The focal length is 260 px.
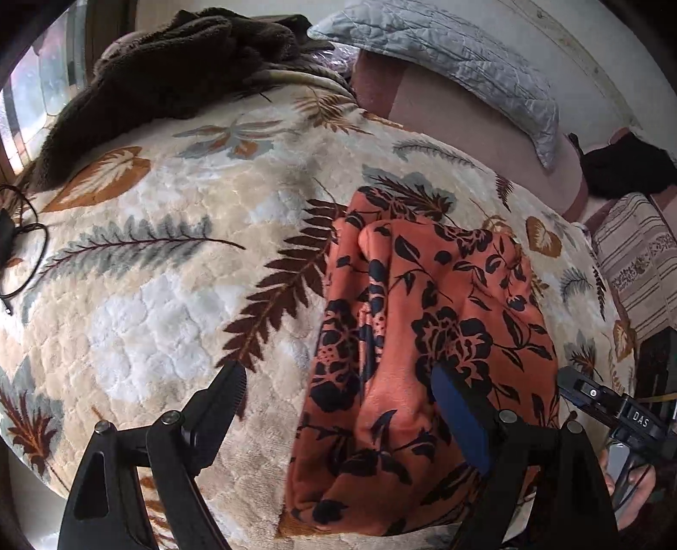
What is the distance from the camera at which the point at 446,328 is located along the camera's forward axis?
0.499 feet

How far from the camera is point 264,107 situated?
346 mm

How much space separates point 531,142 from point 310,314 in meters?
0.68

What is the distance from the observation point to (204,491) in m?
0.10

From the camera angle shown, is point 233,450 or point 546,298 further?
point 546,298

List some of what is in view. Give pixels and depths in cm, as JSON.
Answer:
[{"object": "cream leaf-pattern bed blanket", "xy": [166, 263], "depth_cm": 17.6}]

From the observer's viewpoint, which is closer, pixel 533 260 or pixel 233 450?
pixel 233 450

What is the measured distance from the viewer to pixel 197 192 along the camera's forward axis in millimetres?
222

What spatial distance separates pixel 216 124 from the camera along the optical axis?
29.6 centimetres

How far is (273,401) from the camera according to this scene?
0.487 ft

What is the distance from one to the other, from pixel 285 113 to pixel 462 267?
0.34 meters

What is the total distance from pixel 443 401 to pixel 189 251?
0.659 feet

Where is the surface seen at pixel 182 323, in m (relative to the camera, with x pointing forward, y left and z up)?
(0.157, 0.108, -0.032)

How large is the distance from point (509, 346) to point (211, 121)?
17.02 inches

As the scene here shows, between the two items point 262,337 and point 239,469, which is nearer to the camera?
point 239,469

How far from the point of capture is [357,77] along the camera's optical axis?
47.5 cm

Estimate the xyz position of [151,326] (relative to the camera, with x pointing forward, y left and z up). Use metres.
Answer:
(0.148, 0.131, -0.034)

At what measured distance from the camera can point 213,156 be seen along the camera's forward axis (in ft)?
0.84
